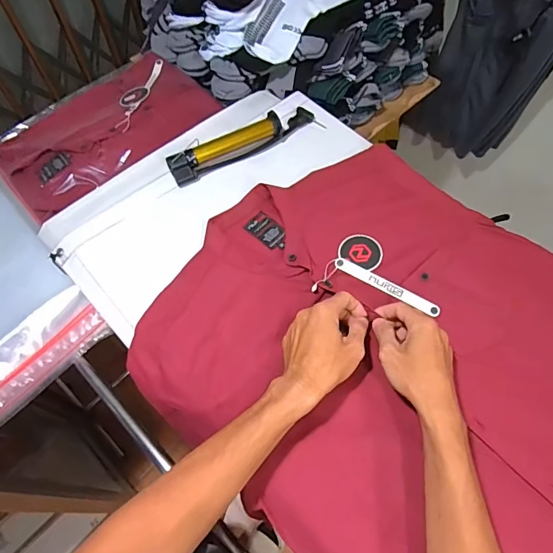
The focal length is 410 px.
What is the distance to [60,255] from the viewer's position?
57.1cm

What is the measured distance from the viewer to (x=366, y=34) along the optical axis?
29.19 inches

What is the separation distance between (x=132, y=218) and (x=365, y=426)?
42.1cm

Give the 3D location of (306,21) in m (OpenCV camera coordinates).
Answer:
(0.053, -0.444, 0.717)

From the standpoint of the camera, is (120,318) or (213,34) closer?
(120,318)

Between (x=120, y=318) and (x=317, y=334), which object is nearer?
(x=317, y=334)

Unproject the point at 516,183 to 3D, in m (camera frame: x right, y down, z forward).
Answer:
(0.850, -0.331, 1.458)

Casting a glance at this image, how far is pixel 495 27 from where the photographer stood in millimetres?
1046

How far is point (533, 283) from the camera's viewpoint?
0.515 metres

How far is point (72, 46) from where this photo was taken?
1448 mm

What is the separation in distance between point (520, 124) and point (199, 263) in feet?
4.322

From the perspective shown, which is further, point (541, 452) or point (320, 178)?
point (320, 178)

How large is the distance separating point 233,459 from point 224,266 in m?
0.245

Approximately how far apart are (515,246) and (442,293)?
0.118 meters

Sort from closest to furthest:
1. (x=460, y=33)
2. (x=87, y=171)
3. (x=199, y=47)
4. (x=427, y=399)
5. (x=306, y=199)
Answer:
(x=427, y=399) → (x=306, y=199) → (x=87, y=171) → (x=199, y=47) → (x=460, y=33)

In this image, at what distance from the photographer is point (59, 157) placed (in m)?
0.685

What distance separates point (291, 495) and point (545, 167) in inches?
56.24

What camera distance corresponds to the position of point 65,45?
4.744ft

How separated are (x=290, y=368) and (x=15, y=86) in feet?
5.059

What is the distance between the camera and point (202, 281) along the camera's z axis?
532 mm

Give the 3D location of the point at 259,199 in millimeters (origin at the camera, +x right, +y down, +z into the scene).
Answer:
(-25, -113, 604)

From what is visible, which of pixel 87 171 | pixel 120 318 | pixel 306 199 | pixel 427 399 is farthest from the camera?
pixel 87 171

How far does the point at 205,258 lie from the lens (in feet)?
1.794
